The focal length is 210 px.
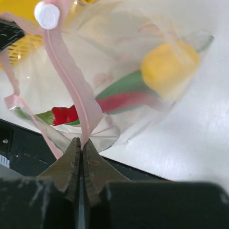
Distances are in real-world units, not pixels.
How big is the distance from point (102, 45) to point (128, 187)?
451 mm

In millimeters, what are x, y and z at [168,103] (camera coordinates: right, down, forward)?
(99, -21, 411)

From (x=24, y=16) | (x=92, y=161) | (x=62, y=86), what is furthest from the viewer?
(x=62, y=86)

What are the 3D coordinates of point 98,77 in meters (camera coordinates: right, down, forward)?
(-0.040, -0.083, 0.457)

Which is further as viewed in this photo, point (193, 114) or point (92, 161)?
point (193, 114)

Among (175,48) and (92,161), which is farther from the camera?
(175,48)

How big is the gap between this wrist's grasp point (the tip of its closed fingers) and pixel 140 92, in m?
0.296

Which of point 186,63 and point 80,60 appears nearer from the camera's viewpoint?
point 186,63

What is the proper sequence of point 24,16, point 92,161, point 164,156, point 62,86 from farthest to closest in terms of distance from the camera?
point 62,86 → point 164,156 → point 24,16 → point 92,161

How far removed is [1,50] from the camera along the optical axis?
0.695ft

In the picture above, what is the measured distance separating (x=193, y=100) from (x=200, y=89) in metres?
0.022

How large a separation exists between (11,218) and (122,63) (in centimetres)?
42.9

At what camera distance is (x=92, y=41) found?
0.457 metres

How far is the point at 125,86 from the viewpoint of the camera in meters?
0.435

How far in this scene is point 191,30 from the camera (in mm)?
391

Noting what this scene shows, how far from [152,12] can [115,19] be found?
2.94 inches

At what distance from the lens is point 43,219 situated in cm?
2.8

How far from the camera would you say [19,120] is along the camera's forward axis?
0.540 meters

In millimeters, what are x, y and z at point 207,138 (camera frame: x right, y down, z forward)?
(162, 42, 393)

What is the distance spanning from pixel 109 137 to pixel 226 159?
0.217 metres

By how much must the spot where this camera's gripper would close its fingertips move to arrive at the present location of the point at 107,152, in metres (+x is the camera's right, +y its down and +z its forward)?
(0.007, 0.067, 0.308)

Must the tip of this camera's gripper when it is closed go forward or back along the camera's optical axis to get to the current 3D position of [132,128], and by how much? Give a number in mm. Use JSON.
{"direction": "forward", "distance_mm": 292}

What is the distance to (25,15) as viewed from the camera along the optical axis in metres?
0.355

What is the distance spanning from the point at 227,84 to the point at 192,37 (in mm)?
103

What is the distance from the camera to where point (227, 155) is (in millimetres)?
385

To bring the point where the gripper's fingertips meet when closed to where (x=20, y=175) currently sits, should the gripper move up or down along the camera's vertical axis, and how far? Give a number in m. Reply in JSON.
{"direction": "down", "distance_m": 0.157}

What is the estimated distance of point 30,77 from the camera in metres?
0.512
